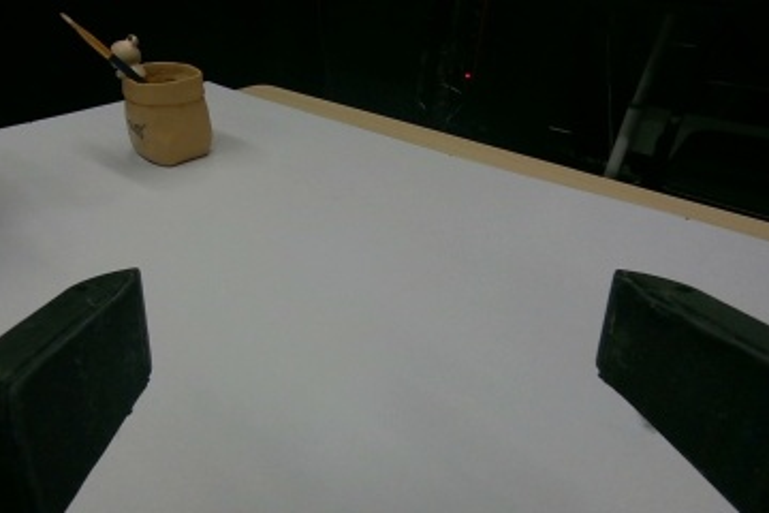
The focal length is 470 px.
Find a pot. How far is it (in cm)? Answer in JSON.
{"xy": [165, 112], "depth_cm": 40.5}
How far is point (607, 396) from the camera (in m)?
0.219
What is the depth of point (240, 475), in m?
0.188
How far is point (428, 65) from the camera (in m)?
1.704
